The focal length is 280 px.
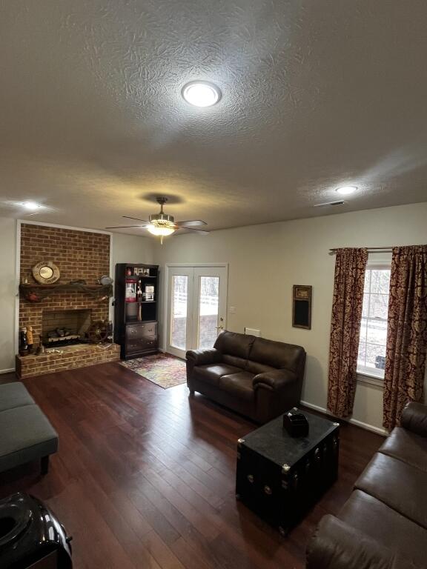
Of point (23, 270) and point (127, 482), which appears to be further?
point (23, 270)

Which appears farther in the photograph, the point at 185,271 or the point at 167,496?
the point at 185,271

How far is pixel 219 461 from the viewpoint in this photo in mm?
2717

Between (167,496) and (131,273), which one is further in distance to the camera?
(131,273)

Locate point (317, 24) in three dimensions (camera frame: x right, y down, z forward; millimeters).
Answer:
(368, -921, 974)

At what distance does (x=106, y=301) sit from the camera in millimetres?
5875

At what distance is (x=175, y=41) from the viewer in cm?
106

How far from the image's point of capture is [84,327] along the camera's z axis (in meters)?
5.79

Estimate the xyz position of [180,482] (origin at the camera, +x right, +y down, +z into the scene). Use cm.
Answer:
(-29, 174, 241)

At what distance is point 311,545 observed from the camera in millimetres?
1291

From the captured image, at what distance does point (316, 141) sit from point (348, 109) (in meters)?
0.35

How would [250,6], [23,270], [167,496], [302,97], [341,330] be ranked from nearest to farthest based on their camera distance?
[250,6] < [302,97] < [167,496] < [341,330] < [23,270]

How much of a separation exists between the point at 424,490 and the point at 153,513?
188 centimetres

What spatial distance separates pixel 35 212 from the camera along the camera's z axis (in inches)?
165

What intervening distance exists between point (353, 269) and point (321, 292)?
0.55 metres

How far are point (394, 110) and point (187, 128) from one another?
113 cm

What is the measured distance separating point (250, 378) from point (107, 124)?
3.23m

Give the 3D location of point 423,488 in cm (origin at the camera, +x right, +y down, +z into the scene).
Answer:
(136, 132, 178)

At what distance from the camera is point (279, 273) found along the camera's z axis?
4.29m

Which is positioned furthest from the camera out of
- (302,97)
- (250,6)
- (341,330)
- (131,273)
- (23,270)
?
(131,273)

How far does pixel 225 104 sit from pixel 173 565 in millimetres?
2722

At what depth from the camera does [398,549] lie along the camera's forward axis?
4.47ft

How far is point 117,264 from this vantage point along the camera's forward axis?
5957 mm
